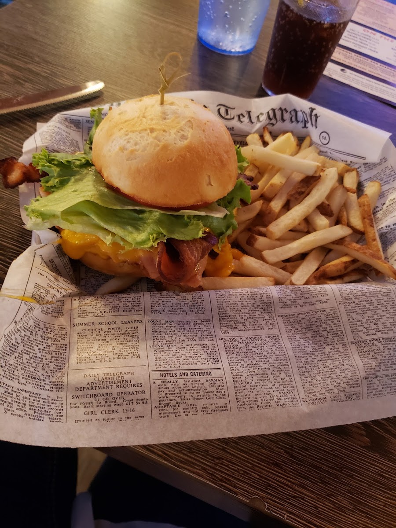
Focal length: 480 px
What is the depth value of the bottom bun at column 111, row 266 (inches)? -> I'd say 13.5 in.
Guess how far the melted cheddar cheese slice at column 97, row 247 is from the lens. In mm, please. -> That's 334 mm.
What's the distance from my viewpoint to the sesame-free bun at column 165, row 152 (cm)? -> Looks like 31.0 cm.
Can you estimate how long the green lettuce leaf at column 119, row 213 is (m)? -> Maybe 0.141 m.
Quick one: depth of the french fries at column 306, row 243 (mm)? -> Somewhere near 372 mm.
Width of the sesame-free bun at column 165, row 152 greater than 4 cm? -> Yep
